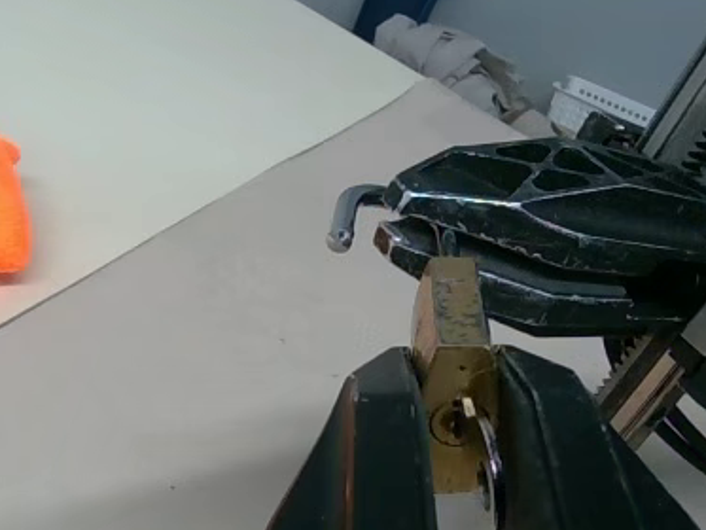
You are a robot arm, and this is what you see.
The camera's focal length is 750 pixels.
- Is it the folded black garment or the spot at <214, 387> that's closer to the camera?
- I can't see the folded black garment here.
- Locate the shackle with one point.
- <347, 209>
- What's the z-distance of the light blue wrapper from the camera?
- I can't spot any light blue wrapper.
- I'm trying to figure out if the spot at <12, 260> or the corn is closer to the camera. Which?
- I can't find the corn in this picture.
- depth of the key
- The distance from the camera to the key is 8.6 cm.
